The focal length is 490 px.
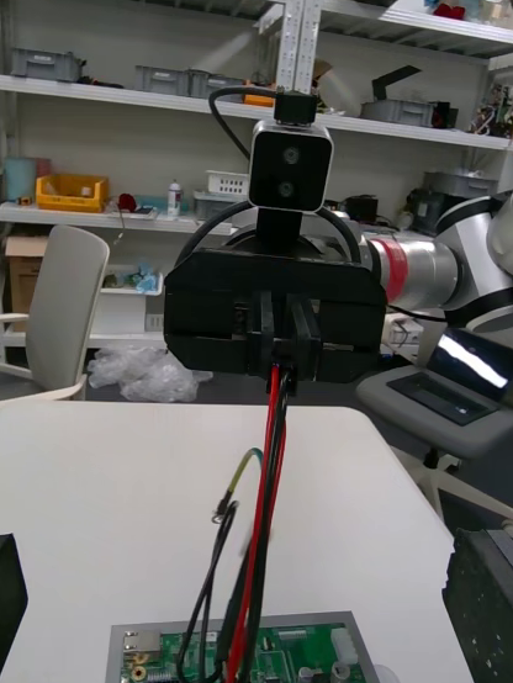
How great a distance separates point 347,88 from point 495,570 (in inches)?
120.10

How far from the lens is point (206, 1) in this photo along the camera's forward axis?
7.404 feet

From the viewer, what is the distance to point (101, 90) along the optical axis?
2062 millimetres

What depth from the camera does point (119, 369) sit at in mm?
2507

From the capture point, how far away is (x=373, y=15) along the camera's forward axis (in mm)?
2275

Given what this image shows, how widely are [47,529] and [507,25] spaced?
123.41 inches

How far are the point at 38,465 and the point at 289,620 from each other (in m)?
0.516

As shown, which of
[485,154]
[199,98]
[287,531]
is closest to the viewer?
[287,531]

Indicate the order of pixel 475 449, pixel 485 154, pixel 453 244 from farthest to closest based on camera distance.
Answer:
pixel 485 154
pixel 475 449
pixel 453 244

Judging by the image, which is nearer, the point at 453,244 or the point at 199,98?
the point at 453,244

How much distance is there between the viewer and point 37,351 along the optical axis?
49.08 inches

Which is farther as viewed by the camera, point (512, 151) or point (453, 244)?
point (512, 151)

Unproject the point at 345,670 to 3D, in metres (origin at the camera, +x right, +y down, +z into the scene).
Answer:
(0.062, 0.229, 0.340)

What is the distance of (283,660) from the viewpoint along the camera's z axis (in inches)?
13.75

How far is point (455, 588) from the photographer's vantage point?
0.358 feet

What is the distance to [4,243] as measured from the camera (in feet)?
7.674

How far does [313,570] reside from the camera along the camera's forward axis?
24.66 inches

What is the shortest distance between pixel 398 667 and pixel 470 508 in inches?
58.17

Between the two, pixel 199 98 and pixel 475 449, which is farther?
pixel 199 98

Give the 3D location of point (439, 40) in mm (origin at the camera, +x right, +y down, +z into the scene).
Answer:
(986, -1627, 2558)

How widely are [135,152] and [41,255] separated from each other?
31.61 inches

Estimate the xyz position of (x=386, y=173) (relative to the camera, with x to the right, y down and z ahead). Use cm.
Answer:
(82.3, -106.9, 304.6)

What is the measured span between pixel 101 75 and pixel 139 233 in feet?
2.720
